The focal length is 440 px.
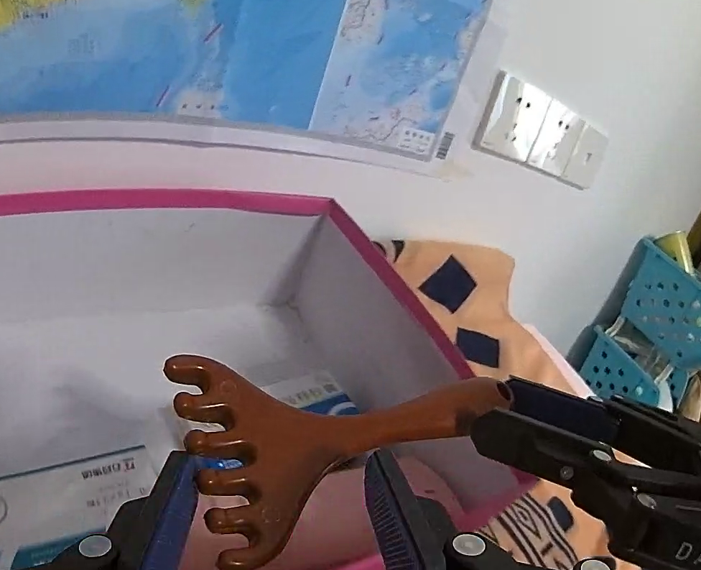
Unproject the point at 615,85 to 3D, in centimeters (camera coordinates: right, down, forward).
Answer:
(36.2, -27.4, 47.0)

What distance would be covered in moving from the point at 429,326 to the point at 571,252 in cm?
51.1

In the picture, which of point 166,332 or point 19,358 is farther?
point 166,332

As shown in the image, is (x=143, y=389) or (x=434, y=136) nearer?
(x=143, y=389)

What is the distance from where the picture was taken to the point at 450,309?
0.48m

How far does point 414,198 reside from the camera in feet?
1.43

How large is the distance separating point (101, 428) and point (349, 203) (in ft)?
0.93

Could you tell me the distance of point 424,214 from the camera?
0.46 metres

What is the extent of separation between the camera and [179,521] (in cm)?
7.9

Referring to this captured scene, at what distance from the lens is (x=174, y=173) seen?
309mm

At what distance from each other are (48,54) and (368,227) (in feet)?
1.04

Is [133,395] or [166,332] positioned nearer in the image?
[133,395]

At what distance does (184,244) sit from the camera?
297 mm

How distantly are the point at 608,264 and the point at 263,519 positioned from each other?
839 millimetres

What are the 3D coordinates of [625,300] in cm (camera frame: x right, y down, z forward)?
(59.5, 1.3, 81.4)

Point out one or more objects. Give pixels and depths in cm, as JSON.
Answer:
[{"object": "open pink box", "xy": [109, 201], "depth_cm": 24.9}, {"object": "brown back scratcher", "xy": [281, 446], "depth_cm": 11.8}]

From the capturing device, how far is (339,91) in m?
0.33

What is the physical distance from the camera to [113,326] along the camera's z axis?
11.41 inches
